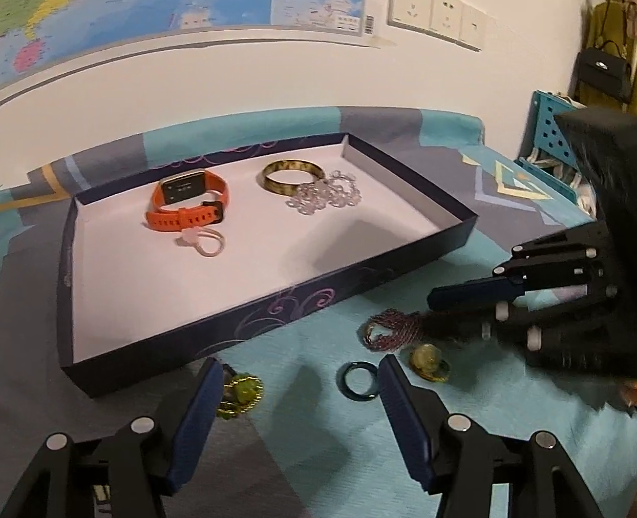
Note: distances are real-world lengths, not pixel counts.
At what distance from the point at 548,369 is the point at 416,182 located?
0.658ft

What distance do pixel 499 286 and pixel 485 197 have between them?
230mm

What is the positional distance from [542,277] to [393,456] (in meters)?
0.120

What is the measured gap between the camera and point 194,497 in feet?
0.321

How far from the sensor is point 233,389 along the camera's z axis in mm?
134

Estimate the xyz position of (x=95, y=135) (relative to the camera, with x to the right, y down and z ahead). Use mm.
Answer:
(-241, -143, 263)

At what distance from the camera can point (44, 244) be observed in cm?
20.3

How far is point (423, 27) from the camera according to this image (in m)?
0.383

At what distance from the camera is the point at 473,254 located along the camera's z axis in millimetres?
247

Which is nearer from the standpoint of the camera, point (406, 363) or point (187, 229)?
point (406, 363)

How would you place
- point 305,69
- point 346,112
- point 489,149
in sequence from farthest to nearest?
point 489,149, point 346,112, point 305,69

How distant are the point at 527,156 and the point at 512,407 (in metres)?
0.906

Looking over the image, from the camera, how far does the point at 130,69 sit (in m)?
0.245

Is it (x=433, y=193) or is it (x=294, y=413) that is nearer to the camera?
(x=294, y=413)

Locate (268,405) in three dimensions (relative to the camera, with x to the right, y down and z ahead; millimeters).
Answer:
(-24, 70, 138)

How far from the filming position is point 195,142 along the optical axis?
1.047ft

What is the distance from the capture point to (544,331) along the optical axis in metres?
0.111

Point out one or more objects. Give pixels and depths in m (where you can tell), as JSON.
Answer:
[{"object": "orange watch", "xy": [188, 205]}, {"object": "pink ring", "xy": [203, 243]}, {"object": "navy tray", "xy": [272, 310], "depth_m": 0.158}, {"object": "dark ring", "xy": [359, 381]}, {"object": "blue crate", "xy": [549, 130], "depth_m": 0.654}, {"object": "clear crystal bracelet", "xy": [326, 197]}]
